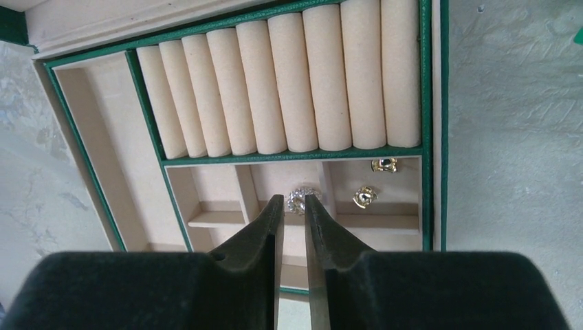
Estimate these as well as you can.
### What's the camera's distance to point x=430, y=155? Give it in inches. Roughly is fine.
5

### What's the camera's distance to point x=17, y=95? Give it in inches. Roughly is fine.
11

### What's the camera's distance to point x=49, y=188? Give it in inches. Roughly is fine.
13

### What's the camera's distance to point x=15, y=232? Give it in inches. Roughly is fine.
15

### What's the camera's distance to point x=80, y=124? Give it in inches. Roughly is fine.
8

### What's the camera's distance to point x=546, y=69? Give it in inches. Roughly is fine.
6

